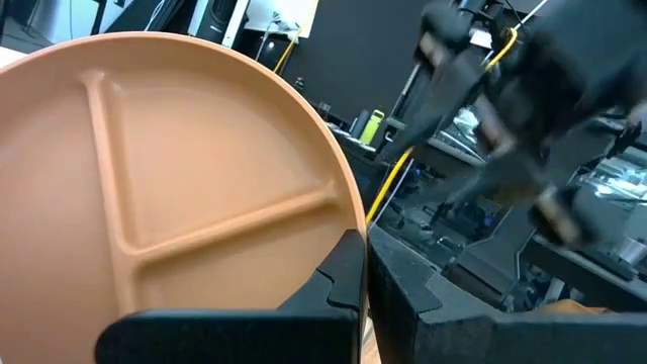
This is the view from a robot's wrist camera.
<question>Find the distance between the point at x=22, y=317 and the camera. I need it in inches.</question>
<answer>5.1 in.</answer>
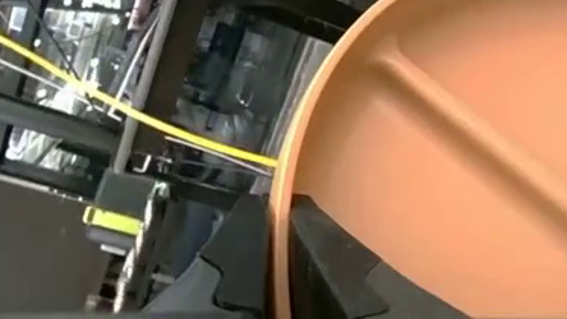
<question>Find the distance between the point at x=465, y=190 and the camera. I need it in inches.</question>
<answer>5.3 in.</answer>
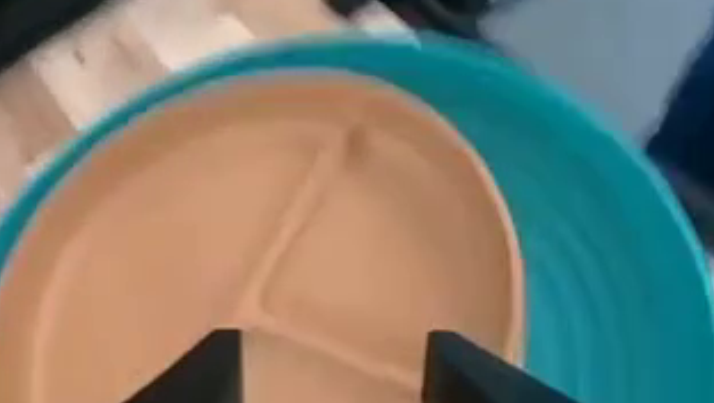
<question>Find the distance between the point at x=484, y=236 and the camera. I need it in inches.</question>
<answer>9.4 in.</answer>
